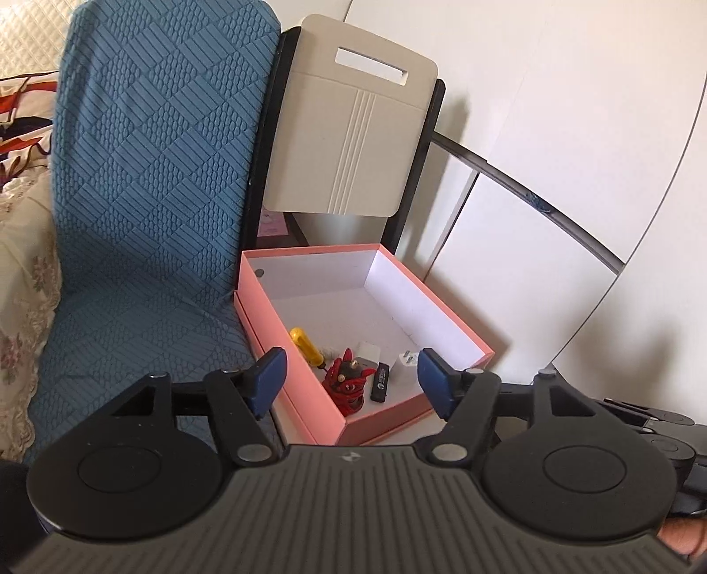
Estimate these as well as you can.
Query: Find a red figurine and give the pixel.
Result: x=349, y=379
Query: Can you see a pink box? Return a boolean.
Result: True
Query: Measure the straight-line distance from the black USB stick near x=381, y=380 to point x=466, y=326.
Result: About 178 millimetres.
Query: At which pixel can you see a blue textured cushion, and how far away, in millimeters?
Result: x=150, y=185, 445 millimetres
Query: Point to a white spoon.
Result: Not visible.
